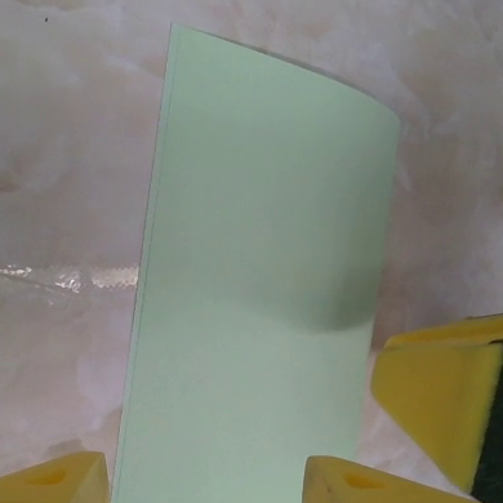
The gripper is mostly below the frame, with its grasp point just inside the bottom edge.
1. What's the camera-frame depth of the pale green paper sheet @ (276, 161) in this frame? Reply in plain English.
That's 162 mm.
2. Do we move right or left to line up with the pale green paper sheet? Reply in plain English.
Hmm, right.
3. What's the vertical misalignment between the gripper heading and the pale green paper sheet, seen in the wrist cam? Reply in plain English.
It's 39 mm up.
